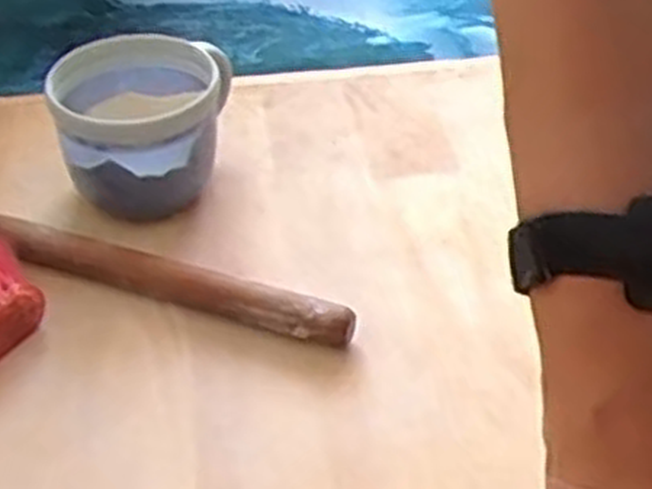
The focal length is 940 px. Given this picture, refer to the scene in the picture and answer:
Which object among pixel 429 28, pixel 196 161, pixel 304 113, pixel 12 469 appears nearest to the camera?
pixel 12 469

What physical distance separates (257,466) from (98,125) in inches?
9.44

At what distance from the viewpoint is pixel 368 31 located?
2.964 ft

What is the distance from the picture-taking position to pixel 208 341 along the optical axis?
1.883 feet

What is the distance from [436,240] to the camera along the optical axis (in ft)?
2.126

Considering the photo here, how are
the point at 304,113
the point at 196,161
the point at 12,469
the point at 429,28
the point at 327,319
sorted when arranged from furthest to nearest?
the point at 429,28 → the point at 304,113 → the point at 196,161 → the point at 327,319 → the point at 12,469

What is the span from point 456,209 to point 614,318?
1.234 feet

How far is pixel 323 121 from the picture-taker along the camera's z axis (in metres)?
0.772

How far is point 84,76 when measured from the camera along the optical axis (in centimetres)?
66.4

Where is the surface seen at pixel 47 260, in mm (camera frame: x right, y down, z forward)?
(-186, 11, 615)

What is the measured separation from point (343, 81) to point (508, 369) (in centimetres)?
34.7

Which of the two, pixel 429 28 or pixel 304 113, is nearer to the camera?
pixel 304 113

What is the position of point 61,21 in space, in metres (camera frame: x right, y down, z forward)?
(-0.266, -0.226, 0.921)

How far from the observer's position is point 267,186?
2.304 feet

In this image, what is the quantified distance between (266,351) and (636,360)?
0.998 feet

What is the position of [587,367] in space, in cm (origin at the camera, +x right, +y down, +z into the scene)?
(7.9, 3.7, 29.6)

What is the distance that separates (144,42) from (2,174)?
6.00 inches

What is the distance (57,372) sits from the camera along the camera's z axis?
1.839 feet

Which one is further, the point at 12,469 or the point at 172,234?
the point at 172,234

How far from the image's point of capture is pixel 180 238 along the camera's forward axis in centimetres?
65.3

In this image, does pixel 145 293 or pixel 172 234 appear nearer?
pixel 145 293

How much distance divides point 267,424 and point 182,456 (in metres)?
0.051

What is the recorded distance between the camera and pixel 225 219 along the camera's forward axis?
26.44 inches
